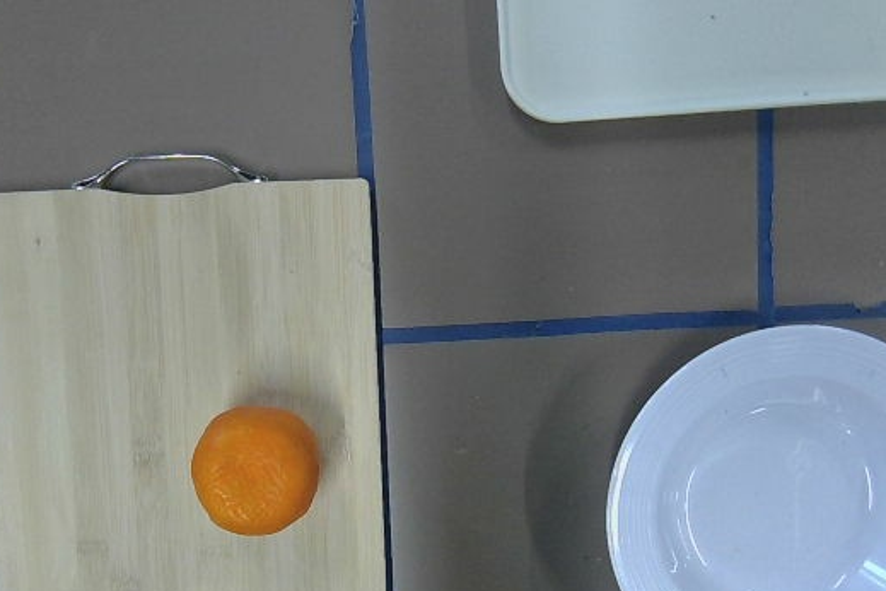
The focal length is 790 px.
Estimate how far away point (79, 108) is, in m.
0.475
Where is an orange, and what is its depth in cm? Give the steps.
Pixel: (255, 472)
Edge pixels: (192, 470), (320, 470)
Size in pixels = 320 - 192 = 128 px
True size: about 6.9 cm
Distance from the camera = focal length * true size / size in pixels = 790 * 6.9 / 128 = 42.6 cm
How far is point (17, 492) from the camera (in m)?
0.490
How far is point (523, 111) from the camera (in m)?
0.474
